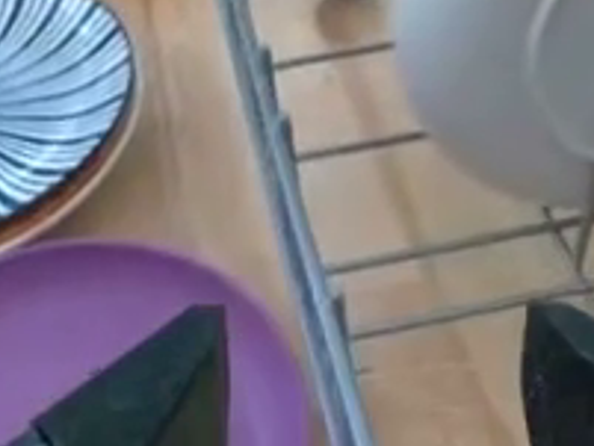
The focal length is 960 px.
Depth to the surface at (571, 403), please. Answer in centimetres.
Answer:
about 9.2 cm
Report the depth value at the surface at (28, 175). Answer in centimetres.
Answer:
about 44.8 cm
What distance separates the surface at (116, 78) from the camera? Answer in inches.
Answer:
about 18.8 in
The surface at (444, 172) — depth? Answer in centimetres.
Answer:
about 47.0 cm
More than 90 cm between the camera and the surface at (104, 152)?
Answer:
nope
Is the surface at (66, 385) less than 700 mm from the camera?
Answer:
yep
